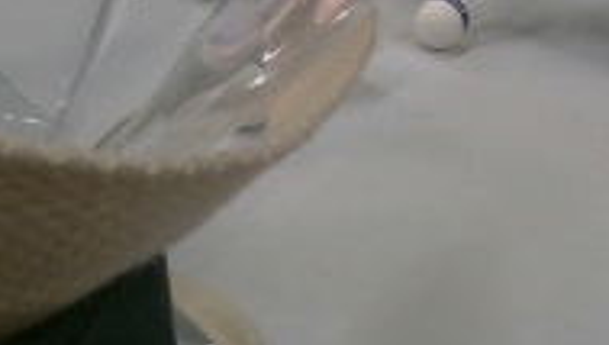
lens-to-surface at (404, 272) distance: 22 centimetres
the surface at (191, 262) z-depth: 22 centimetres
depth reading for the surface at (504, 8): 39 centimetres
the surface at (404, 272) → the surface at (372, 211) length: 3 centimetres
